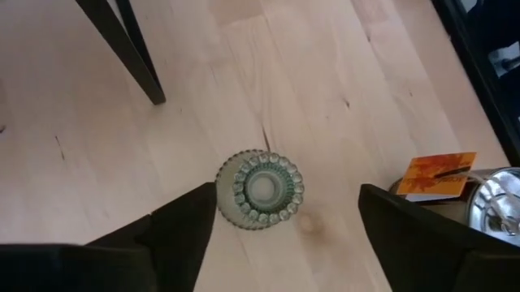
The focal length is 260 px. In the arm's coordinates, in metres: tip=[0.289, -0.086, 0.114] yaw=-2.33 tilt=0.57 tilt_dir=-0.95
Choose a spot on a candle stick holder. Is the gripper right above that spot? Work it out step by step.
Candle stick holder: at (260, 188)
Going straight down, the gripper lands at: (272, 197)
Error right in the image ≈ -0.007 m
Error up in the image ≈ 0.004 m
Image right, in the arm's axes = (cos(yaw), sin(yaw)) = (cos(-2.33), sin(-2.33)) = (-0.688, -0.725)
Image up, in the arm's axes = (-sin(yaw), cos(yaw)) = (0.725, -0.688)
Move = error right × image right + error up × image up = -0.007 × (-0.688, -0.725) + 0.004 × (0.725, -0.688) = (0.008, 0.002) m
New position = tip + move = (0.289, -0.086) + (0.008, 0.002) = (0.297, -0.084) m
Distance to move = √(0.008² + 0.002²) = 0.008 m
Lined up (within 0.02 m)? 0.008 < 0.02, so yes
